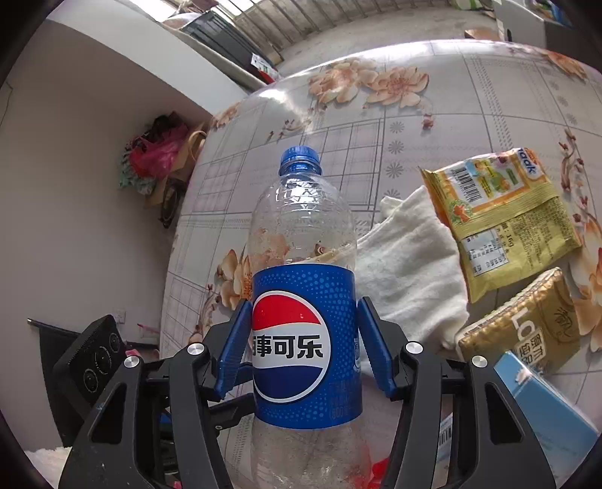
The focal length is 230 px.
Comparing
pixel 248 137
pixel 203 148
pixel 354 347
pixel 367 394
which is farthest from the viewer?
pixel 203 148

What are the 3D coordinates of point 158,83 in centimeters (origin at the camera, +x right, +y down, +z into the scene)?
(-67.0, -73.9, 67.2)

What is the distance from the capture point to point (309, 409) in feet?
0.245

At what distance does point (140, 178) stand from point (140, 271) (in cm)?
59.1

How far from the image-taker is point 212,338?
81 millimetres

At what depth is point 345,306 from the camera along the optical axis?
0.099 metres

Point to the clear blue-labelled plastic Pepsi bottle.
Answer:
(304, 339)

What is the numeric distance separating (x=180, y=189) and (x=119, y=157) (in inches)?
19.17

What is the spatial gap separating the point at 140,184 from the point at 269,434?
1260 millimetres

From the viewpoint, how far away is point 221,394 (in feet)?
0.193

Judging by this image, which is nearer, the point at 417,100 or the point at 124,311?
the point at 417,100

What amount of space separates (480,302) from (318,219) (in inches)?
4.21

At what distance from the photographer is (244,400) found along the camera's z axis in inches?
4.72

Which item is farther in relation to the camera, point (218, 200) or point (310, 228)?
point (218, 200)

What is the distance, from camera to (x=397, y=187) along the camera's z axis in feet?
0.503

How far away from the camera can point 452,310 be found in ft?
0.310

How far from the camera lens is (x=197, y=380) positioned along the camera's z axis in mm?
59

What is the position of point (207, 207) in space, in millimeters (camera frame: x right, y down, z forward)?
(-140, -56, 298)
